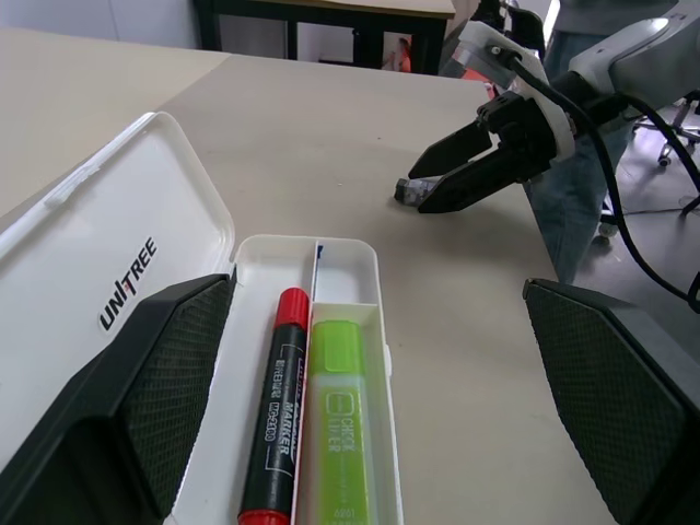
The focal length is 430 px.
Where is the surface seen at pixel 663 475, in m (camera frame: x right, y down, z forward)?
(0.044, 0.030, 0.060)

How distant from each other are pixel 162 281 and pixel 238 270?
0.066 m

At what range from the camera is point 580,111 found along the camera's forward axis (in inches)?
10.80

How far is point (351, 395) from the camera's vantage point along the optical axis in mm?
197

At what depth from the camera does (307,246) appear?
27.4cm

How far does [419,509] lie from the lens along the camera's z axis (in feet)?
0.553

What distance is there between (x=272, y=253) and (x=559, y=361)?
0.211 meters

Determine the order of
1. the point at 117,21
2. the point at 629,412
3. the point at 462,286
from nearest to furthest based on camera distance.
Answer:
1. the point at 629,412
2. the point at 462,286
3. the point at 117,21

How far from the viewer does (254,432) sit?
0.624 feet

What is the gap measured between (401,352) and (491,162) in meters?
0.161

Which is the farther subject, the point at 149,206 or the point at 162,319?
the point at 149,206

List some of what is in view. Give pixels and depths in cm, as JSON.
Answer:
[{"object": "red marker", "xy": [276, 409], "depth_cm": 18.4}, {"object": "highlighter", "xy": [340, 432], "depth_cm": 18.2}, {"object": "pencil case", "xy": [121, 235], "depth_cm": 17.8}]

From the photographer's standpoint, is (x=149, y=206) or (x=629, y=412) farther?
(x=149, y=206)

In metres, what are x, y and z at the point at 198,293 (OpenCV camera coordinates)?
(-0.030, 0.006, 0.084)

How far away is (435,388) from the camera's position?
8.41 inches

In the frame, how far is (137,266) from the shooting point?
18.4cm

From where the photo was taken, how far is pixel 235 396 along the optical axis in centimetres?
20.3

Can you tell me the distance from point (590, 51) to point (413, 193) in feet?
0.517
